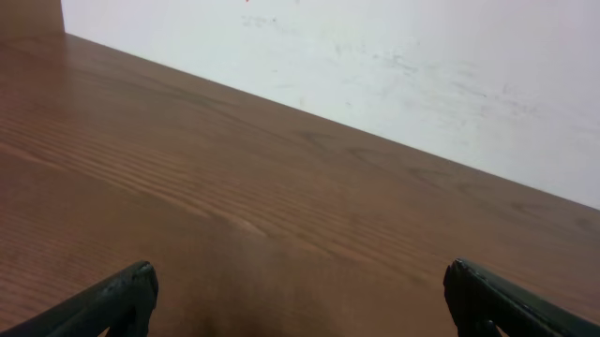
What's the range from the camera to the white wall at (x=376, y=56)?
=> 21.1 in
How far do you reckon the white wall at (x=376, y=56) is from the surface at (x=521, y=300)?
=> 20.7 in
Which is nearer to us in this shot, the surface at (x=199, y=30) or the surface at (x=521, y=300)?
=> The surface at (x=521, y=300)
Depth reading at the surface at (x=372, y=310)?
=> 11.1 in
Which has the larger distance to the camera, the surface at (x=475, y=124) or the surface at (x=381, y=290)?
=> The surface at (x=475, y=124)
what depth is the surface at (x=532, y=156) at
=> 23.1 in
